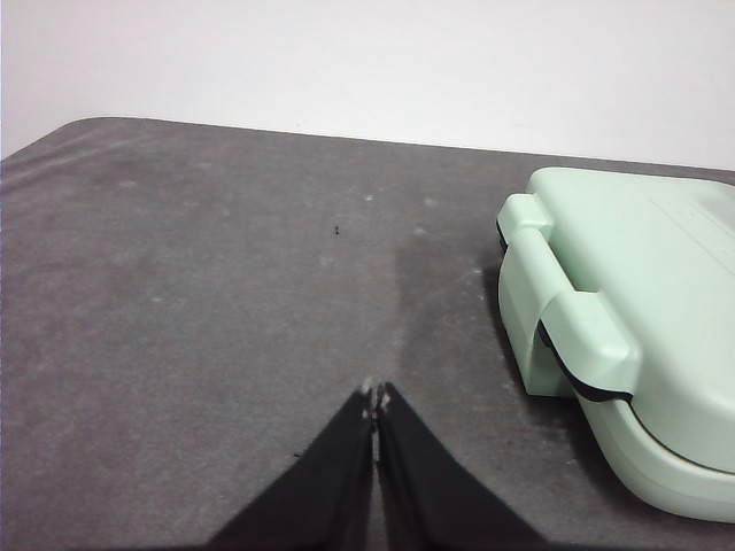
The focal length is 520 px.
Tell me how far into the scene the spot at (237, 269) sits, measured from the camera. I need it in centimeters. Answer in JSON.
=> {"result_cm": 39.6}
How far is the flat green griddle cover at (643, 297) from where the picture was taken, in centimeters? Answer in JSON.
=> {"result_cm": 24.2}
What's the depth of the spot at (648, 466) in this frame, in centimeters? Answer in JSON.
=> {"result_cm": 21.8}
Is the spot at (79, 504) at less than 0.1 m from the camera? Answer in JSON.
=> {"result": false}
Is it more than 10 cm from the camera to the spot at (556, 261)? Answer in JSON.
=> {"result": true}
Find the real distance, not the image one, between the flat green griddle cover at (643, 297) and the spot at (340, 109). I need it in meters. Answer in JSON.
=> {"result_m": 0.527}
